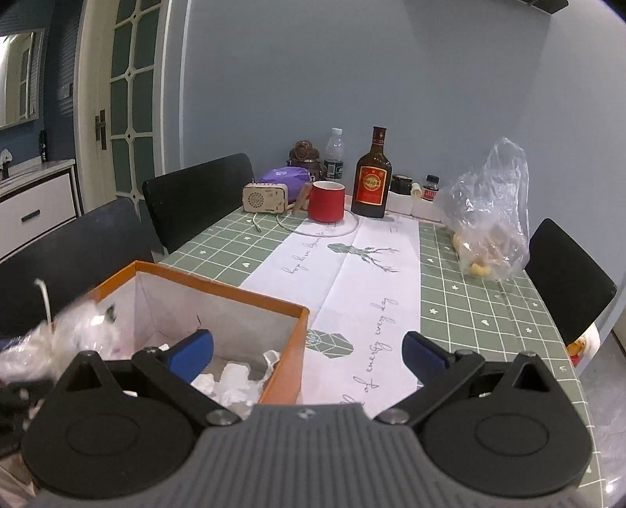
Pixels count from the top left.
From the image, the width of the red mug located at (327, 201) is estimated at 8.4 cm.
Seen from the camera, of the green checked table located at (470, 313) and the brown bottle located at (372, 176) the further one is the brown bottle.
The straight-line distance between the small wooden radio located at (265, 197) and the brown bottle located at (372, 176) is 28.0 cm.
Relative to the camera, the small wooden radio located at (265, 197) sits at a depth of 71.5 cm.
